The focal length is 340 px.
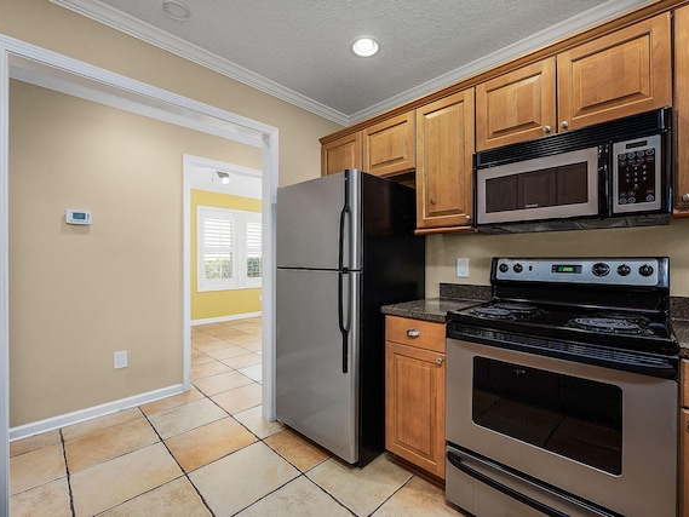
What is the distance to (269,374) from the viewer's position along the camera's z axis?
2.58m

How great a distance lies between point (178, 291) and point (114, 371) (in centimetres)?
80

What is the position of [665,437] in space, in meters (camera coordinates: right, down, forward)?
(1.09, 0.61, 1.11)

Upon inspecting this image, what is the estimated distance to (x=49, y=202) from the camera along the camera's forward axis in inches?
99.1

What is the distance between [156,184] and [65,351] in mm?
1500

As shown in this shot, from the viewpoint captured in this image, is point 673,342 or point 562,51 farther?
point 562,51

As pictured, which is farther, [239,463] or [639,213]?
[239,463]

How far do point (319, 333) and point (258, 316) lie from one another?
5299mm

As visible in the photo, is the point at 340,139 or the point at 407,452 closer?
the point at 407,452

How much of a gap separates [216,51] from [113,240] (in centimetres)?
172

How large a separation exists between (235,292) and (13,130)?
4.63 meters

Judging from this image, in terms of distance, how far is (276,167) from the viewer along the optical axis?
8.51 ft

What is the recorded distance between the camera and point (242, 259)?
6890 millimetres

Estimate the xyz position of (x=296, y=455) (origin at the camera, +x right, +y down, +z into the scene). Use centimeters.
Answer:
(-30, 125, 214)

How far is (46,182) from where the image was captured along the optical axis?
2504mm

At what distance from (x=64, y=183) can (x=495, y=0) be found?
3111mm

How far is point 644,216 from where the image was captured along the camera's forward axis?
1438mm

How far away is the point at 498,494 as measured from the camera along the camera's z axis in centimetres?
149

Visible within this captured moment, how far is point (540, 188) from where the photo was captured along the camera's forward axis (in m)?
1.69

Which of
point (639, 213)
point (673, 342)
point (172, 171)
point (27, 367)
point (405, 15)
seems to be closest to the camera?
point (673, 342)

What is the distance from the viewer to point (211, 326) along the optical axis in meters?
6.13

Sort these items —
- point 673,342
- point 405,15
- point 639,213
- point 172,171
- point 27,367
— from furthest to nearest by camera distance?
point 172,171 → point 27,367 → point 405,15 → point 639,213 → point 673,342

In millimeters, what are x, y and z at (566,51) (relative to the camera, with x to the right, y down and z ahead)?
(1092, -1018, 1614)
